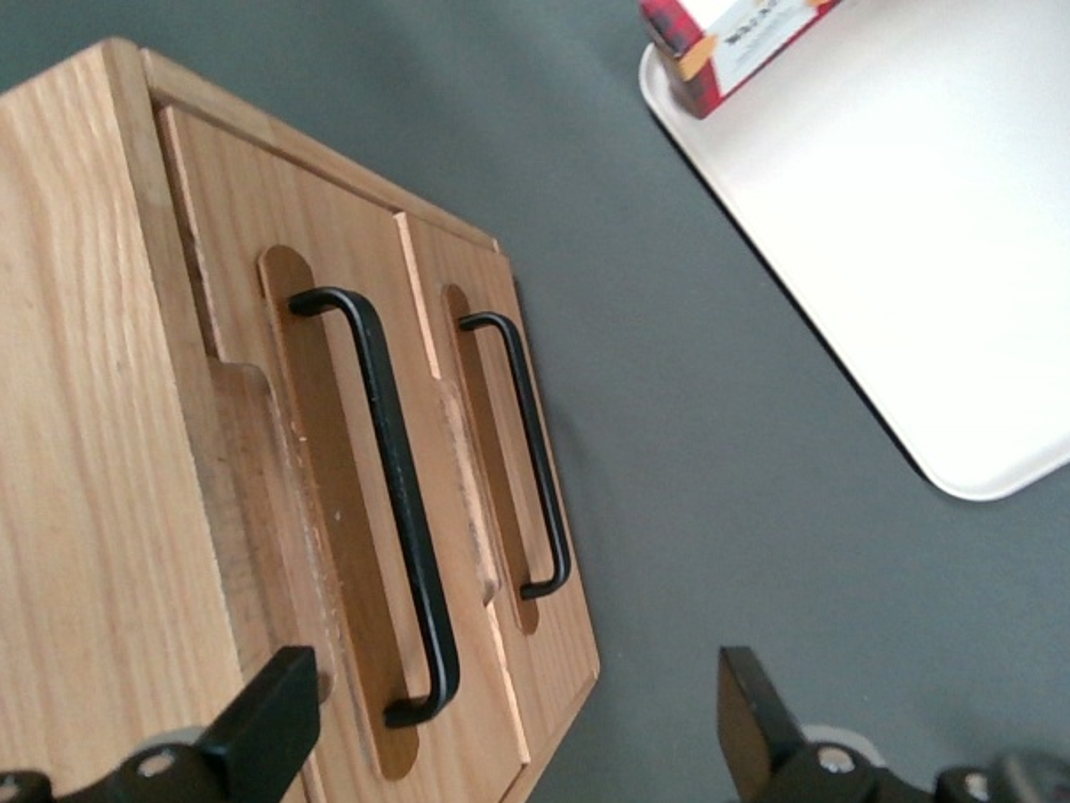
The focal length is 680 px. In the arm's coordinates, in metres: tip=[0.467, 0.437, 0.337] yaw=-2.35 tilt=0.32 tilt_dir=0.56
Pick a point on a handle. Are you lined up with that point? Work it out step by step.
Handle: pixel (409, 711)
Spot straight below the gripper: (693, 468)
Error right in the image ≈ -0.073 m
Error up in the image ≈ -0.058 m
Image right, in the arm's axes = (cos(yaw), sin(yaw)) = (cos(-2.35), sin(-2.35)) = (-0.703, -0.711)
Image up, in the arm's axes = (-sin(yaw), cos(yaw)) = (0.711, -0.703)
Move = error right · image right + error up · image up = -0.073 · (-0.703, -0.711) + (-0.058) · (0.711, -0.703) = (0.010, 0.093) m
Goal = tip + move = (0.467, 0.437) + (0.010, 0.093) = (0.477, 0.530) m
Distance to move = √(0.010² + 0.093²) = 0.094 m
Lined up (within 0.02 m)? 0.094 ≥ 0.02, so no
